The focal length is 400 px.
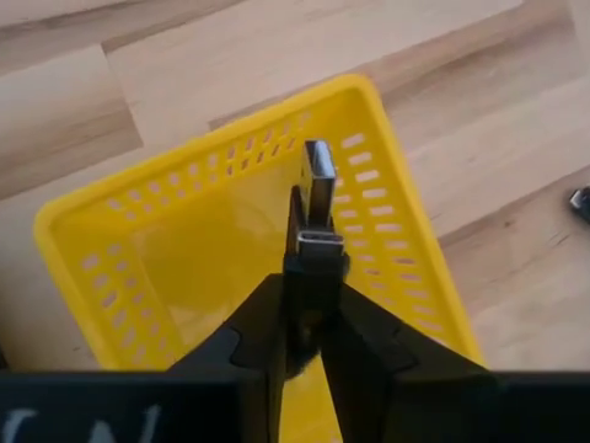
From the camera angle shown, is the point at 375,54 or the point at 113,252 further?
the point at 375,54

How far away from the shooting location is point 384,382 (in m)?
0.063

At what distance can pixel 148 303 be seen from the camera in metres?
0.158

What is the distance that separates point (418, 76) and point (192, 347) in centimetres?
16.7

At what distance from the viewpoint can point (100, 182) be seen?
4.40 inches

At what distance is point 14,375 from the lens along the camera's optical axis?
0.110ft

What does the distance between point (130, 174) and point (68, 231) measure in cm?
2.7

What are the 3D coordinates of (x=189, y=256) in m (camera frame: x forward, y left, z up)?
(0.171, 0.046, -0.015)

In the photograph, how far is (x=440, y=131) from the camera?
0.668ft

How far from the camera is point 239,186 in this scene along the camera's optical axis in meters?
0.175

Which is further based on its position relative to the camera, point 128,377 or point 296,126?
point 296,126

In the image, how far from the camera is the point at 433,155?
0.203 meters

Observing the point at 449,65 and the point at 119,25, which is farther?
the point at 449,65

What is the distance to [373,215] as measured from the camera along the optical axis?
0.153m

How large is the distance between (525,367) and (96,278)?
0.222m

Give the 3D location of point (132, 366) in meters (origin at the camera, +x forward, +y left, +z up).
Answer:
(0.126, 0.054, -0.047)

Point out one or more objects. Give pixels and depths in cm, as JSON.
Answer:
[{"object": "yellow basket", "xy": [180, 247], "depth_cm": 16.9}]
